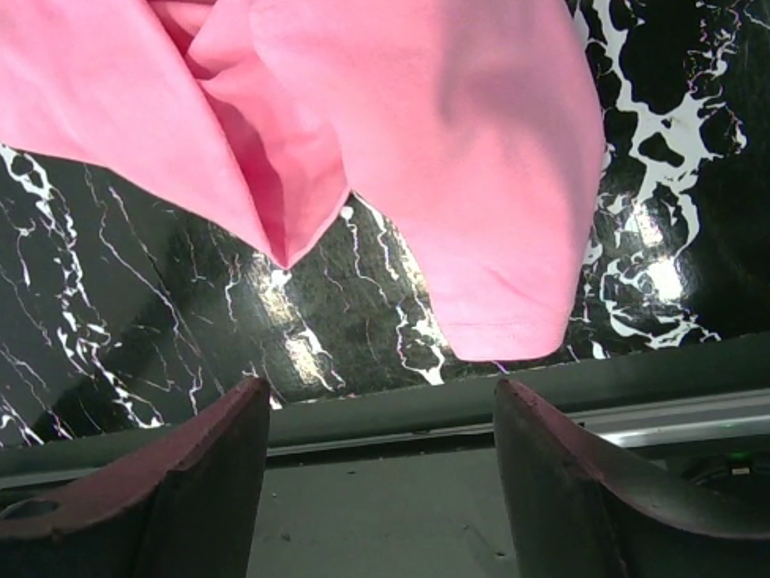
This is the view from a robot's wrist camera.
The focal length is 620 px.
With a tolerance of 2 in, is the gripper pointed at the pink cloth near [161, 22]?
no

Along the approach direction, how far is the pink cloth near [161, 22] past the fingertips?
Approx. 18.0 cm.

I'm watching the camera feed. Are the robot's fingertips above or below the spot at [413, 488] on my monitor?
Above.

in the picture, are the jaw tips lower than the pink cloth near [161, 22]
Yes.

